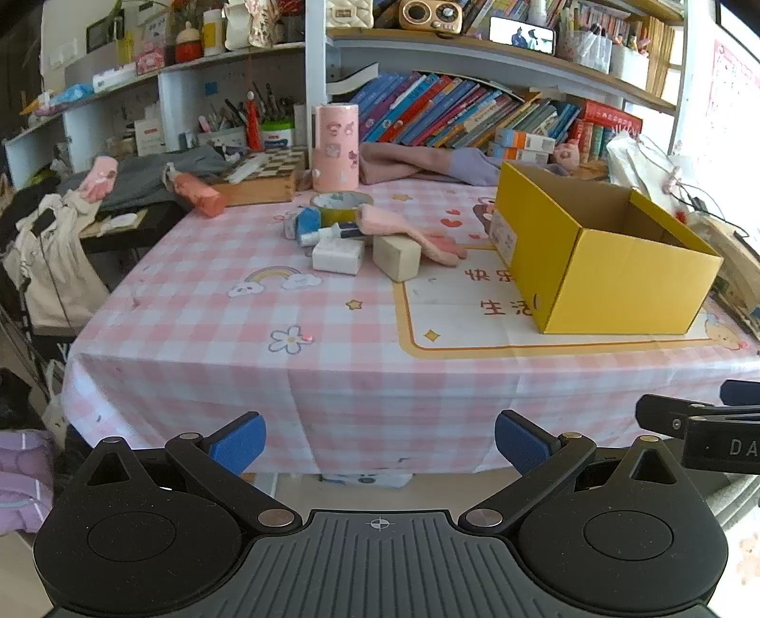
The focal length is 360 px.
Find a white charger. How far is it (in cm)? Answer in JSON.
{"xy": [338, 256], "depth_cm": 38.2}
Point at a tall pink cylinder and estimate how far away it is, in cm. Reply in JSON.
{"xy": [335, 147], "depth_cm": 54.5}
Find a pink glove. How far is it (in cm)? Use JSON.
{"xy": [408, 233], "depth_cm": 37.8}
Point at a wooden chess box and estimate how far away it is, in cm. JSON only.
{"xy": [266, 178], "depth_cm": 54.3}
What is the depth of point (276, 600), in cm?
3.9
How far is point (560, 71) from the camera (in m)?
0.633
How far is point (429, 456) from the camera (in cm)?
37.0
